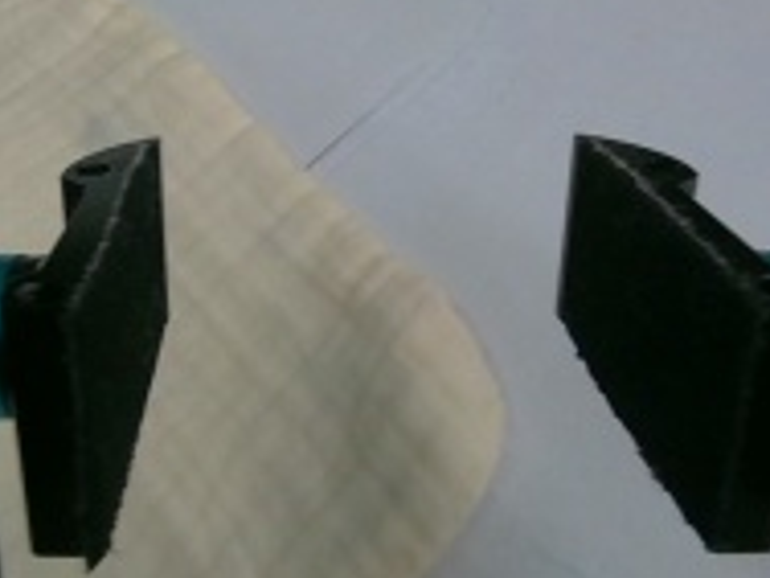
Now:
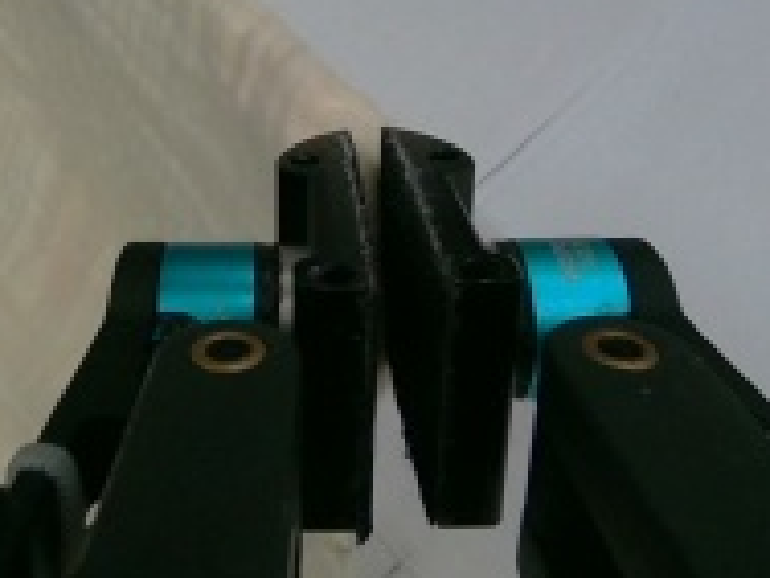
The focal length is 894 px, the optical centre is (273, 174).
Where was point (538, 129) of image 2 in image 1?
[359, 120]
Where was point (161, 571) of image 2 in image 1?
on the gripper
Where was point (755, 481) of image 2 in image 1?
on the gripper
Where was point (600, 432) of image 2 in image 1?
on the gripper
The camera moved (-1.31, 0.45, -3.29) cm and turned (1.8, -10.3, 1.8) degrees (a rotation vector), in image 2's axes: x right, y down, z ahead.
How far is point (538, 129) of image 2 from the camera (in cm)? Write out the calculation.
In image 1: (359, 120)
Lens distortion: small
Corrected for the turn = (359, 120) rotated by (-1.8, 10.3, -1.8) degrees = (524, 142)
Parallax in x = 524 - 538 = -14 px
Pixels from centre = 524 - 273 = 251 px
Depth = (focal length * move right - pixels from centre * move ahead) / parallax = (894 * (-1.31) - 251 * (-3.29)) / (-14) = (-1171.14 - (-825.79)) / (-14) = -345.35 / (-14) = 24.7 cm
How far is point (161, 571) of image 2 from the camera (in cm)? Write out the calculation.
In image 1: it moves with the camera, so can't triangulate
Depth ≈ 5.0 cm
